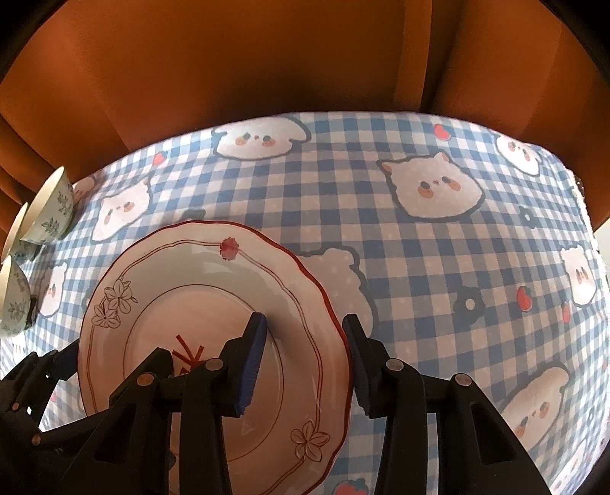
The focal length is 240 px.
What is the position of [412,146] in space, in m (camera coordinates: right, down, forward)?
(0.113, -0.119, 0.203)

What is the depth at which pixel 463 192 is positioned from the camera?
17.6 cm

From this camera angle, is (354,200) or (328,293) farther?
(354,200)

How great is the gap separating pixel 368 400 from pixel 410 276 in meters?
0.102

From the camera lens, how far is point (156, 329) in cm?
13.0

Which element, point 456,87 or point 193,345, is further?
point 456,87

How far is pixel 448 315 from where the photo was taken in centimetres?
13.3

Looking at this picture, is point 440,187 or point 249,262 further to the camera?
point 440,187

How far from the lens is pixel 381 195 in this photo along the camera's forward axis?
0.180m

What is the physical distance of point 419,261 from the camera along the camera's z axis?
15.2cm

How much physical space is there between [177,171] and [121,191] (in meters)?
0.092

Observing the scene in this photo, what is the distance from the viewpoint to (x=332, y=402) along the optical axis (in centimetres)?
8.9

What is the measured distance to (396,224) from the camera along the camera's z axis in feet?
0.548

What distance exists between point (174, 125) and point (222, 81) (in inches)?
3.62

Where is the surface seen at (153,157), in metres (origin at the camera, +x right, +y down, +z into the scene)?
(-0.194, -0.134, 0.237)

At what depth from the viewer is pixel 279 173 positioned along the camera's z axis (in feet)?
0.654

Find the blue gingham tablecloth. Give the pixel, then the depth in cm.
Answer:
(400, 267), 15.2 cm

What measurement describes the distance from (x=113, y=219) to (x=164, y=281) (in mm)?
158
